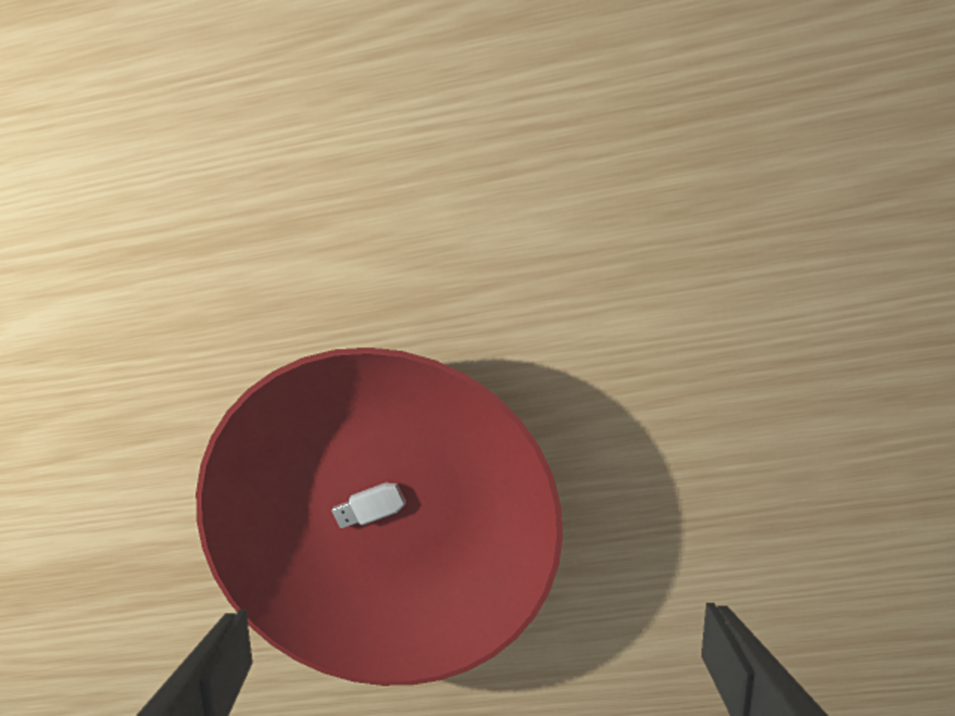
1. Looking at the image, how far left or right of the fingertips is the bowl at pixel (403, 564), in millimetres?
left 40mm
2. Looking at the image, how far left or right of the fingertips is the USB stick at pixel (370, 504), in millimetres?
left 56mm
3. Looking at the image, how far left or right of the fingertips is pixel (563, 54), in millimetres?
right 41mm
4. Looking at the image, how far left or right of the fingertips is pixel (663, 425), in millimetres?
right 99mm
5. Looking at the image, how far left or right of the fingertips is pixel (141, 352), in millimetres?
left 180mm
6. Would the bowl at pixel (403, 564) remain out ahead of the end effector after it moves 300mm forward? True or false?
false
